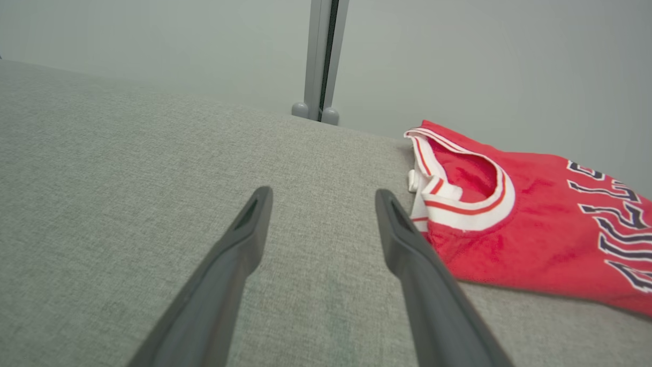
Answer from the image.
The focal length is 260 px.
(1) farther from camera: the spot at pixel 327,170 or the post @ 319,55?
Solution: The more distant is the post @ 319,55.
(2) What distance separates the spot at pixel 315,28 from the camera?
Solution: I'd say 18.8 in.
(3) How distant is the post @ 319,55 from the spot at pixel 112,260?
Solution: Somewhere around 19.1 in.
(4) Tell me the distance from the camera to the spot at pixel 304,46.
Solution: Close to 19.7 in.
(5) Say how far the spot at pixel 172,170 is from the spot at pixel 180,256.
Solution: Estimated: 3.1 in.
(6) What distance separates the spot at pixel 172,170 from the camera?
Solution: Somewhere near 7.7 in.
